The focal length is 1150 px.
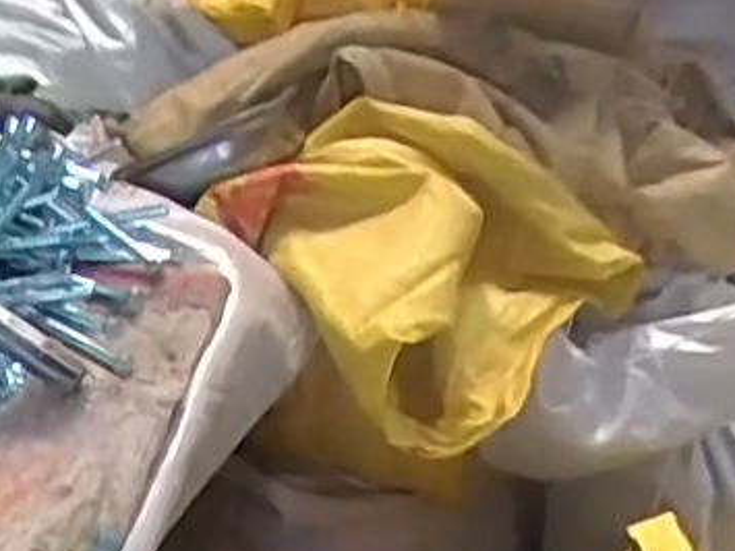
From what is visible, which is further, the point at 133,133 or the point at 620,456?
the point at 133,133

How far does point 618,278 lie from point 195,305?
0.306m

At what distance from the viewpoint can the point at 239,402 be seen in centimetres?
55.9

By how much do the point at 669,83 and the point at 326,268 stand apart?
1.224ft

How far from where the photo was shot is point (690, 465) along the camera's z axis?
2.506ft

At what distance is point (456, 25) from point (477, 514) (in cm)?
34.7

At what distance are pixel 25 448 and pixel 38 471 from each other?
1.8 cm

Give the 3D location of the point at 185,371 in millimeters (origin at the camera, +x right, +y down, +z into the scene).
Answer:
(-87, 46, 543)

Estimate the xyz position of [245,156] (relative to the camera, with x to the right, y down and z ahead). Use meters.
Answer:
(-0.076, -0.072, 0.710)

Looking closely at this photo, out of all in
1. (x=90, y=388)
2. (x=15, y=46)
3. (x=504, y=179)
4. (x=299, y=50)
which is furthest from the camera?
(x=15, y=46)

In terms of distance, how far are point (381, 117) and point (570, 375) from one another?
0.198 meters

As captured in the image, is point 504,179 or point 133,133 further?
point 133,133

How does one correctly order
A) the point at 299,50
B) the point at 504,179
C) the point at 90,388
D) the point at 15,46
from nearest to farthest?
the point at 90,388 < the point at 504,179 < the point at 299,50 < the point at 15,46

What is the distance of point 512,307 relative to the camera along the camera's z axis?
725mm

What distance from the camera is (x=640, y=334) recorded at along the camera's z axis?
75.4 cm

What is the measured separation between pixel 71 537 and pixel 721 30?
0.701m

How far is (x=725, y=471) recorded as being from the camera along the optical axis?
761mm

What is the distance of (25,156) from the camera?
614mm

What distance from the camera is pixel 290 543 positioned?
76.0 centimetres

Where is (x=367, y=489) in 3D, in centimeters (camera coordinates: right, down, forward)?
(-0.1, 14.5, 78.0)

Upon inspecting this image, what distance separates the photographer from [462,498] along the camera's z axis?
2.678ft

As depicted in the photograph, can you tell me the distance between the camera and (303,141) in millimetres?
731

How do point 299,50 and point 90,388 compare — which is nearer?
point 90,388
